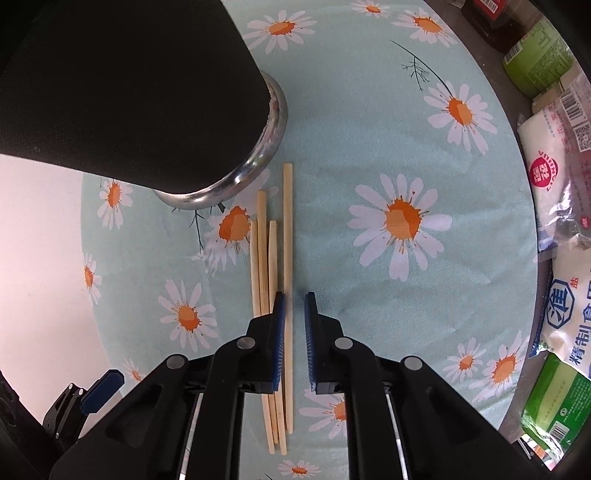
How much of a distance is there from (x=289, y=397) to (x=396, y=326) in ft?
0.284

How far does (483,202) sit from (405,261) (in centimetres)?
7.1

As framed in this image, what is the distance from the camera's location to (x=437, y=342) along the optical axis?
0.115m

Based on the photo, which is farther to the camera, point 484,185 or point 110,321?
point 110,321

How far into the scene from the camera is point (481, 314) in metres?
0.108

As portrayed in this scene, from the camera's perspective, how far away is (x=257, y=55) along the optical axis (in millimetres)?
130

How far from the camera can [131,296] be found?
0.156 metres

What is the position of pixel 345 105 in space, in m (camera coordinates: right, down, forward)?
(0.033, -0.088, 0.121)

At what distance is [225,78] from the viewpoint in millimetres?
72

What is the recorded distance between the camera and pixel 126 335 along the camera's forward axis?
0.526ft

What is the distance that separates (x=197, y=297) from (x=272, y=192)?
0.282ft

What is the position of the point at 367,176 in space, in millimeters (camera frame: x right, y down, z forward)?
(43, -39, 121)

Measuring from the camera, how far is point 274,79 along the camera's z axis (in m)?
0.129

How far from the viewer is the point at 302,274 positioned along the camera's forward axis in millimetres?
129

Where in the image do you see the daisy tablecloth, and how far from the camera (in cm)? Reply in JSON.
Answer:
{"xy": [369, 147], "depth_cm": 12.0}

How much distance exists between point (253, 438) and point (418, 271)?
18.6 centimetres

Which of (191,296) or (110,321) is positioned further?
(110,321)
